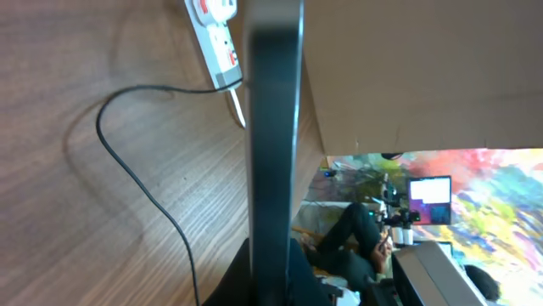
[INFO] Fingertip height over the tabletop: 25 cm.
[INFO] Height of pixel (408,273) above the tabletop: 29 cm.
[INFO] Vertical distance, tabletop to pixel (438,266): 30 cm.
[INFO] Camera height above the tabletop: 30 cm.
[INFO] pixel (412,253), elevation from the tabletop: 29 cm.
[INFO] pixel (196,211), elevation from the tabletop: 0 cm.
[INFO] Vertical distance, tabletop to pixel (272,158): 27 cm.
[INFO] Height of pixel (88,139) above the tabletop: 0 cm.
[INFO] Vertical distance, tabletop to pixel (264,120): 27 cm.
